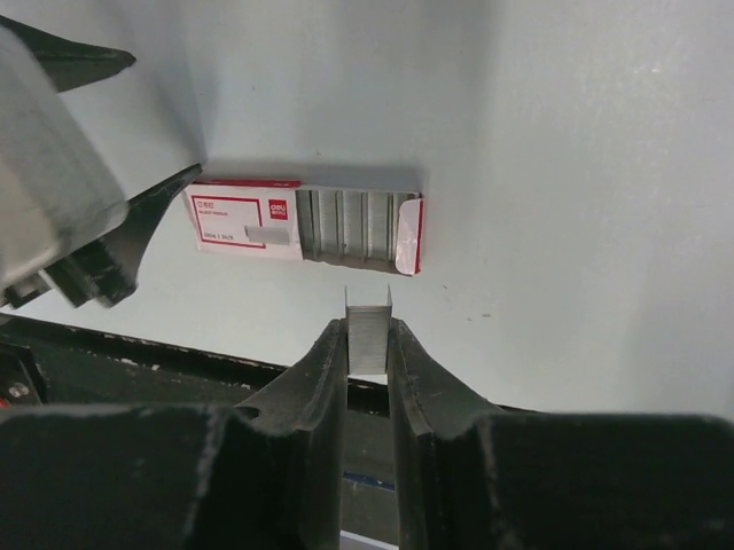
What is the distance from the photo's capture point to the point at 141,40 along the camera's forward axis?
216mm

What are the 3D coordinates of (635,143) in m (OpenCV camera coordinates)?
(0.100, -0.051, 0.169)

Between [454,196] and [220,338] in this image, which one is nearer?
[454,196]

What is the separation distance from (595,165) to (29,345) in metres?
0.431

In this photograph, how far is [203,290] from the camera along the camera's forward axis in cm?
27.8

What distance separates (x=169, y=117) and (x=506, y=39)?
0.550 feet

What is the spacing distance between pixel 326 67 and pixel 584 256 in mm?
139

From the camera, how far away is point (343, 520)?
1.077 feet

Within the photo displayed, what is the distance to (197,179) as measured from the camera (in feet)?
0.777

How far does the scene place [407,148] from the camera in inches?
7.77

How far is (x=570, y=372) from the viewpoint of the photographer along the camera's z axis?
8.73 inches

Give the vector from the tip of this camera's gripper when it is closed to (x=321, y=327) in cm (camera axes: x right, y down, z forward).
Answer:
(-2.8, 1.1, 11.1)

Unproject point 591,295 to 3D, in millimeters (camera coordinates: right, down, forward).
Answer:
(98, 8, 201)

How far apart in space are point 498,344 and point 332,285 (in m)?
0.092

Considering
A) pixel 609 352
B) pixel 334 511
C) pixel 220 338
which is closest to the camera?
pixel 334 511

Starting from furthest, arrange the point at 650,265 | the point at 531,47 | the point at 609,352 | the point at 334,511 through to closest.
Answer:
the point at 609,352 > the point at 650,265 > the point at 531,47 > the point at 334,511

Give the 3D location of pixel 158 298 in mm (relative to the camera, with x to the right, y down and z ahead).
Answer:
(-141, 13, 295)

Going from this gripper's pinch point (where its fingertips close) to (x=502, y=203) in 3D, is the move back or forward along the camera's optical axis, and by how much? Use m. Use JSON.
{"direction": "forward", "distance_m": 0.045}

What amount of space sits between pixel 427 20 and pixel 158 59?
133 millimetres

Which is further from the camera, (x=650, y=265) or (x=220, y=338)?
(x=220, y=338)

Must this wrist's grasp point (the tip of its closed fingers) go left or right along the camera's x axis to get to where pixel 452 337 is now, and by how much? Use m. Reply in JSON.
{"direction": "right", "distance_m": 0.043}

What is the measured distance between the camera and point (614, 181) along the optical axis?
17.7cm

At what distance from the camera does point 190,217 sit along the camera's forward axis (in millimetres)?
240

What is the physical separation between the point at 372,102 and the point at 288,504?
0.173 meters

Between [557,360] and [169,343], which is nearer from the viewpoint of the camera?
[557,360]

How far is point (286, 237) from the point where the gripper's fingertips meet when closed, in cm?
9.4

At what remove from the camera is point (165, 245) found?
0.271m
